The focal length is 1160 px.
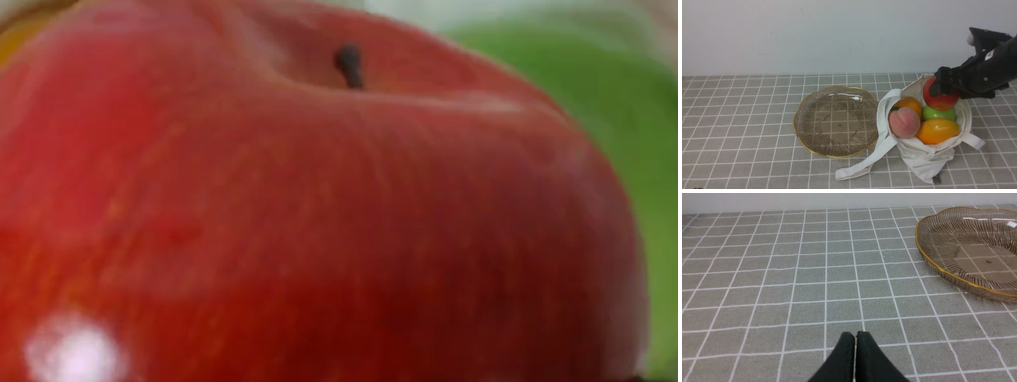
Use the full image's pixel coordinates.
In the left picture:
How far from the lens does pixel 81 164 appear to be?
9.4 centimetres

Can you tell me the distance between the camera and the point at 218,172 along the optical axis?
3.62 inches

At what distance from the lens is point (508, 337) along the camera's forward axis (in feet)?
0.315

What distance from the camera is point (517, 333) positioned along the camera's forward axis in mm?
97

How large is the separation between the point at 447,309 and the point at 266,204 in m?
0.016

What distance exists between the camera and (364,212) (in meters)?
0.093

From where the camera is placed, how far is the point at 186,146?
9.4 centimetres

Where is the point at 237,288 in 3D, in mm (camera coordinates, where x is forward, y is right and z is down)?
(88, -8, 7)

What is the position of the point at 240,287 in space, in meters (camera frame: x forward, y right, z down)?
(0.088, -0.007, 0.007)

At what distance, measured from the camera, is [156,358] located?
0.288 ft

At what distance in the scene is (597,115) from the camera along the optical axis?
0.232 m

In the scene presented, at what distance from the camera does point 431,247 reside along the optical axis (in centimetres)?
9.4

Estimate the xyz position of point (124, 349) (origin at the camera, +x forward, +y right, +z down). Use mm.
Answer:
(88, -16, 12)
